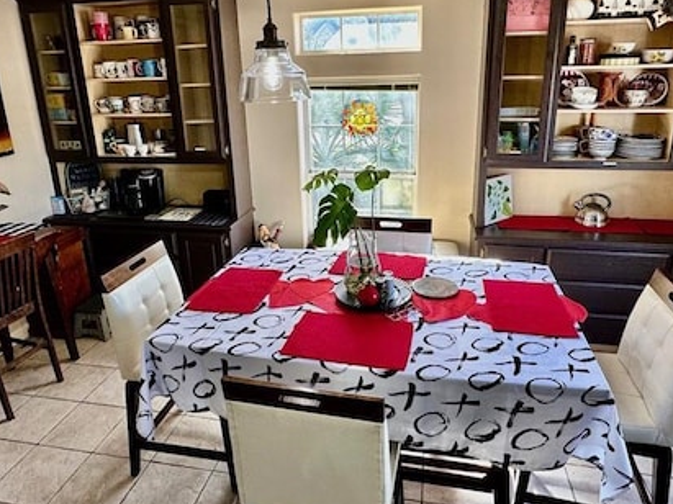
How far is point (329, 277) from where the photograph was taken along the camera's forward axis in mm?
2218

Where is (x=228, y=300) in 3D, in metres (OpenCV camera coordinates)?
(-0.46, 0.19, 2.03)

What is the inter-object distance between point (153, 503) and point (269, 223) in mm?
2054

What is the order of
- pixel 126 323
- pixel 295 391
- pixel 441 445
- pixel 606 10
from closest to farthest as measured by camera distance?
pixel 295 391 → pixel 441 445 → pixel 126 323 → pixel 606 10

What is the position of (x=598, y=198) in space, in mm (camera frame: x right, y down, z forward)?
(1758, -369, 3119)

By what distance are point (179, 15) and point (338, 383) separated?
265cm

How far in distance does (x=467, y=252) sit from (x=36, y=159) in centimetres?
322

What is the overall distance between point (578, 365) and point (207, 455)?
4.97 feet

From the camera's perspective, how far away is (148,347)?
5.91 feet

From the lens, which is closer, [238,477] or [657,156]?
[238,477]

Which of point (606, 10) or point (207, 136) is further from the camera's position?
point (207, 136)

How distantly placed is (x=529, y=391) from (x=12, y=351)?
302 centimetres

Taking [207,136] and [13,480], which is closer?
[13,480]

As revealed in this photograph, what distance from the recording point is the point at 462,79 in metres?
3.04

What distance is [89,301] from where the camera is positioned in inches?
132

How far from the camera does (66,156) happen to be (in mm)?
3443

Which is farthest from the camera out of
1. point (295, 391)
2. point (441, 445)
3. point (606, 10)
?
point (606, 10)

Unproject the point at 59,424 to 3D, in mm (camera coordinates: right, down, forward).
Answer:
(-1448, 887, 2580)

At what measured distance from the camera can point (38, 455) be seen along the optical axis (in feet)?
7.85

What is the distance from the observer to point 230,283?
217 centimetres

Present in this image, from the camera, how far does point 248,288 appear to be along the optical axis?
212 cm

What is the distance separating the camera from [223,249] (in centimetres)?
329

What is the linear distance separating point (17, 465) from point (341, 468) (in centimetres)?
183
